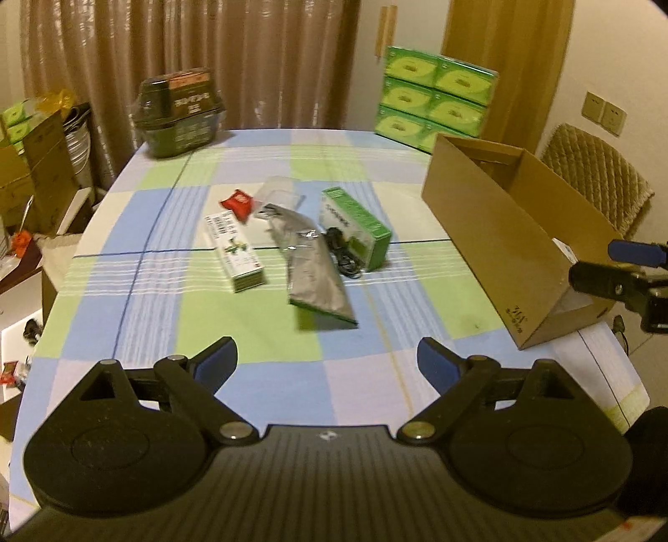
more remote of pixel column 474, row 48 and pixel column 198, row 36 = pixel column 198, row 36
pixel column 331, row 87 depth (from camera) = 1.35 meters
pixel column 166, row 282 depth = 0.33 meters
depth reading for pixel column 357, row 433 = 0.06 meters
